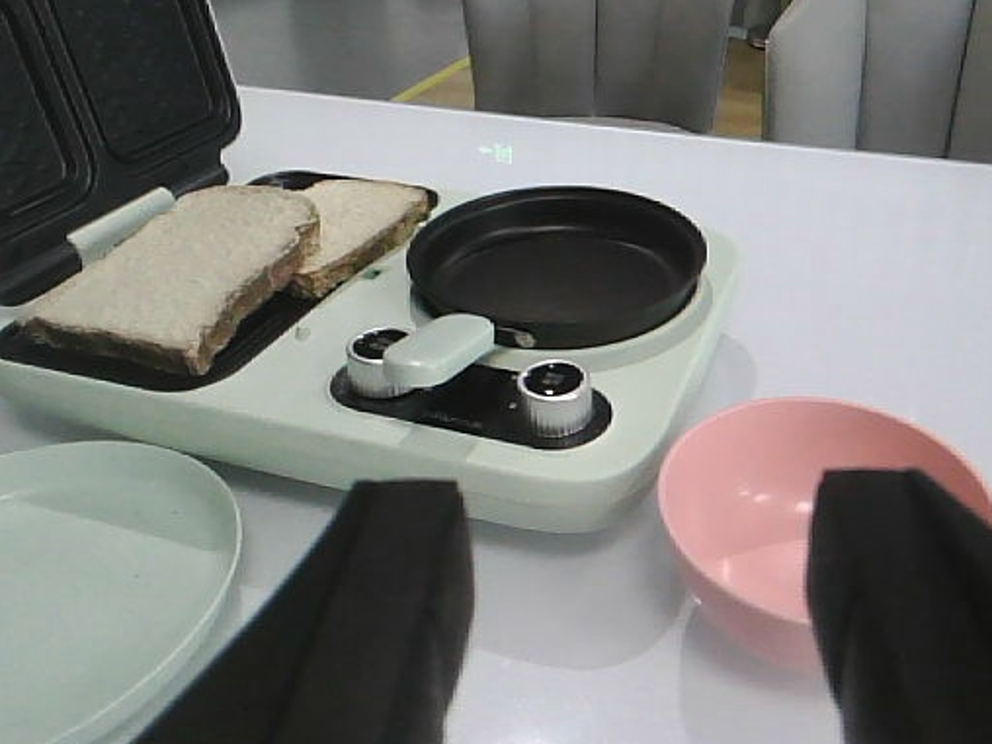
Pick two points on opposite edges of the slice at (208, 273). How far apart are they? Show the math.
True size: about 13.2 cm
Edge pixels: (98, 353), (309, 201)
Apparent size = sqrt((309 - 98)^2 + (353 - 201)^2) = 260 px
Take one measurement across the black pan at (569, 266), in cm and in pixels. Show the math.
True size: about 15.8 cm
Edge pixels: (409, 268), (702, 268)
Apparent size = 702 - 409 = 293 px
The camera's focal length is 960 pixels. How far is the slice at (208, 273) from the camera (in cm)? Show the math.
Depth = focal length * true size / apparent size = 960 * 13.2 / 260 = 48.7 cm
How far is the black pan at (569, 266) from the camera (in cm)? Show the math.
Depth = focal length * true size / apparent size = 960 * 15.8 / 293 = 51.8 cm
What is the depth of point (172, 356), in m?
0.448
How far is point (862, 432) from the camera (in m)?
0.433
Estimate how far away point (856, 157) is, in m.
0.863
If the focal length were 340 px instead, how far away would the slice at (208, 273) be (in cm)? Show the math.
Depth = focal length * true size / apparent size = 340 * 13.2 / 260 = 17.3 cm
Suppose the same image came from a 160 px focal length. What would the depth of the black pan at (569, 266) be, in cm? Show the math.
Depth = focal length * true size / apparent size = 160 * 15.8 / 293 = 8.6 cm
